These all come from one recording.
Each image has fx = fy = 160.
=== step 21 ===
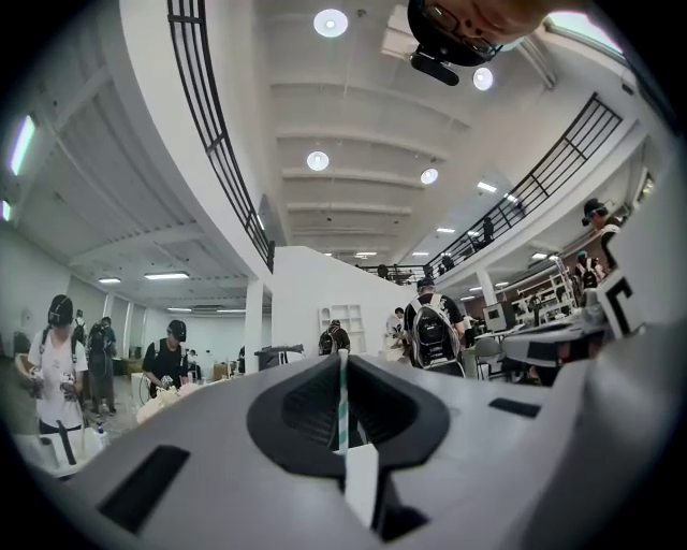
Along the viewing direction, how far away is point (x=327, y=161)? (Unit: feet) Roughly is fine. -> approx. 12 feet
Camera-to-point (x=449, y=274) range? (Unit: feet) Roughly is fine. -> approx. 18 feet
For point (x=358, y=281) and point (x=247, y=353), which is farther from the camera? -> point (x=358, y=281)
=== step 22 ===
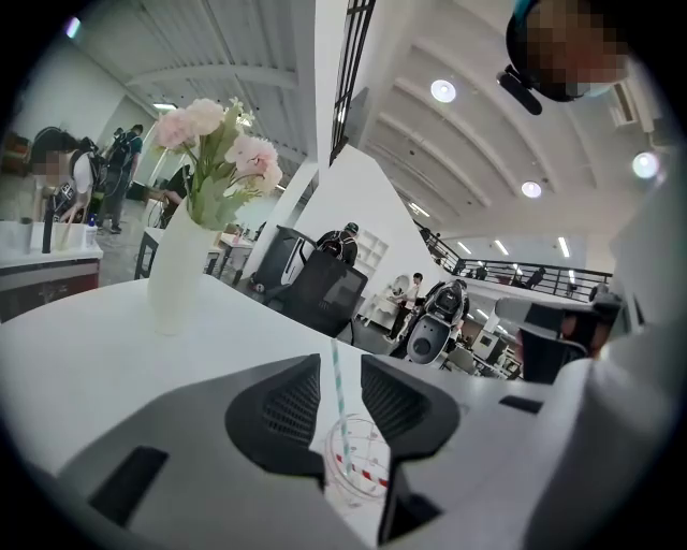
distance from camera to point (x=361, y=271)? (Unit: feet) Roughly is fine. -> approx. 13 feet
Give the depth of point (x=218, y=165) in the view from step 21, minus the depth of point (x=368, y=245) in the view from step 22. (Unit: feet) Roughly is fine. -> -7 feet
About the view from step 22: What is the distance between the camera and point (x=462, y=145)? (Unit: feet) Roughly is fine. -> approx. 13 feet
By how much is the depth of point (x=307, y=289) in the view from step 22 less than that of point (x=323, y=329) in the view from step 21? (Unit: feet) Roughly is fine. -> 8 feet
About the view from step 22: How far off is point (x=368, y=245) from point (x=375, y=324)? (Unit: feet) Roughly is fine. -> approx. 7 feet
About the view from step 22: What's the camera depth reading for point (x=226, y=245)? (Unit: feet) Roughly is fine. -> approx. 7 feet
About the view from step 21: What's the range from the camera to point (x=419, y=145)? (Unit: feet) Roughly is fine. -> approx. 15 feet
